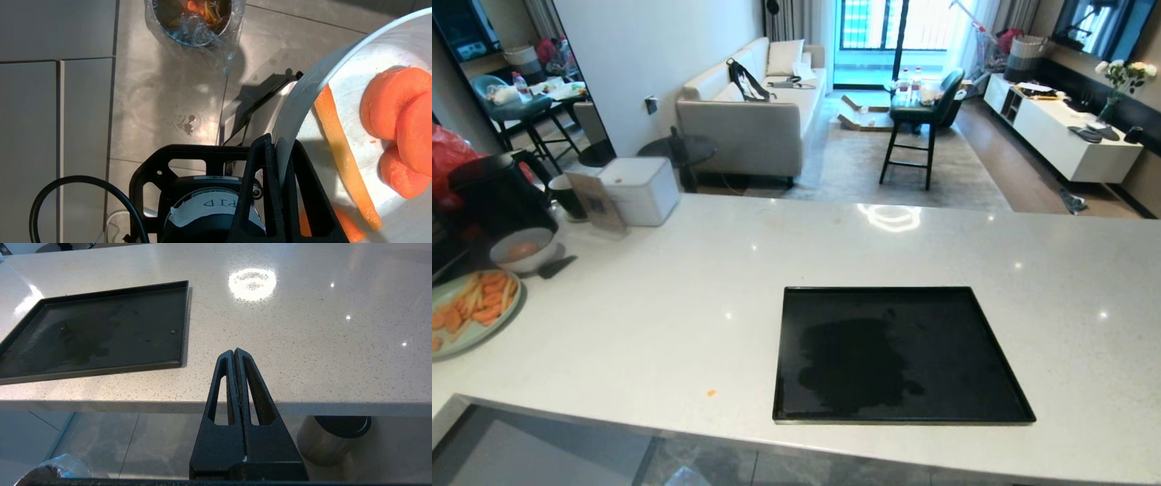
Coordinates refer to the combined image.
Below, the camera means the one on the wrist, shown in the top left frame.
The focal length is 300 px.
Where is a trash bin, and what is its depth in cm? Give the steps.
Position in the image: (195, 18)
Edge pixels: (150, 31), (240, 31)
Apparent size = 240 - 150 = 90 px
Physical size ≈ 21.4 cm
Distance = focal length × physical size / apparent size = 300 × 21.4 / 90 = 71.3 cm
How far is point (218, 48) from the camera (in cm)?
73.0
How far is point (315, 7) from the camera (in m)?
0.946
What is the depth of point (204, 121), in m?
1.042
